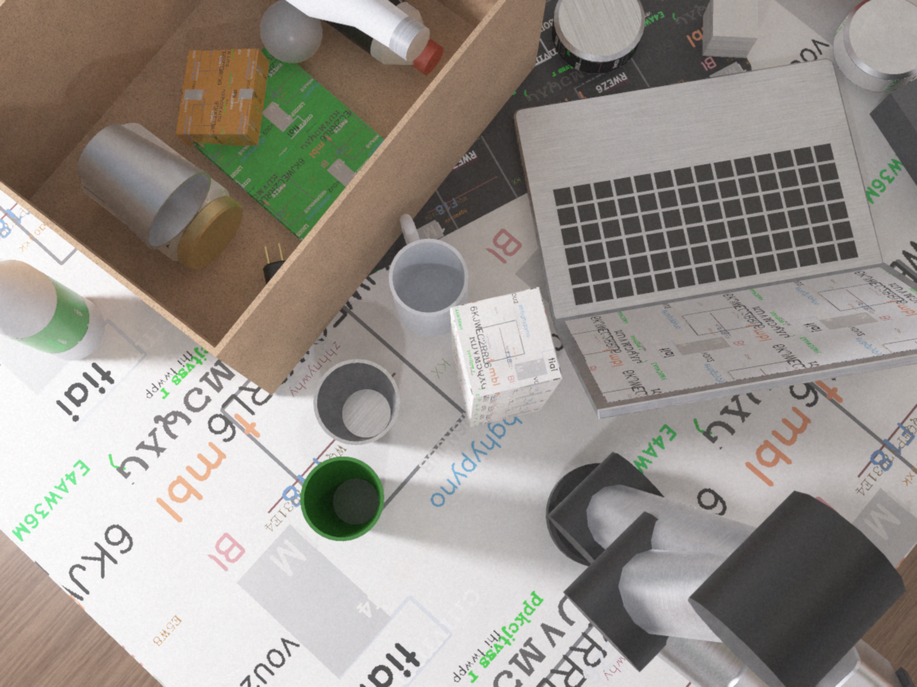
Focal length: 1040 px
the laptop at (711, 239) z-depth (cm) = 95
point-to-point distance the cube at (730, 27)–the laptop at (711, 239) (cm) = 20
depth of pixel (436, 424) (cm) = 94
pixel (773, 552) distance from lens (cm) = 48
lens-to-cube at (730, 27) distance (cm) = 96
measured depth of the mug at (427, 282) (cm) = 96
